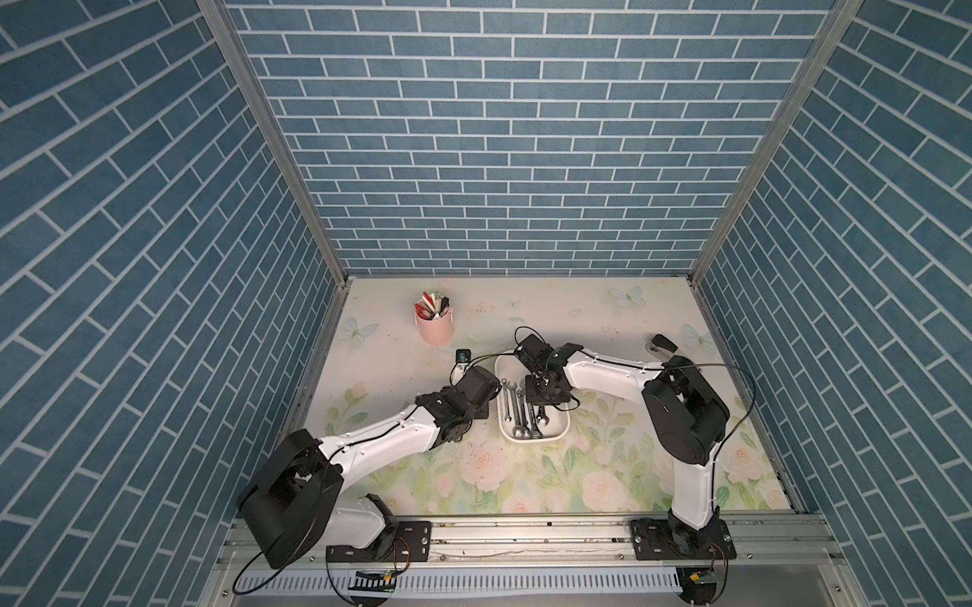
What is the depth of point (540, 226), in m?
1.114
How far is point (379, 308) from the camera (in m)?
1.159
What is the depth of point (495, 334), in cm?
109.3
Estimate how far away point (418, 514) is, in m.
0.796
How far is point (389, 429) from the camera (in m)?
0.529
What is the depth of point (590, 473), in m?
0.845
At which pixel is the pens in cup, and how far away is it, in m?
(433, 305), 1.032 m
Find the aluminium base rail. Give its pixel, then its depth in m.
(536, 537), 0.766 m
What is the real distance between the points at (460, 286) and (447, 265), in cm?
9.1
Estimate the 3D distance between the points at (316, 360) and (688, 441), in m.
0.982
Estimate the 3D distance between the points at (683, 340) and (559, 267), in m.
0.438
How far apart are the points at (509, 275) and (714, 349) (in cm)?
66.4
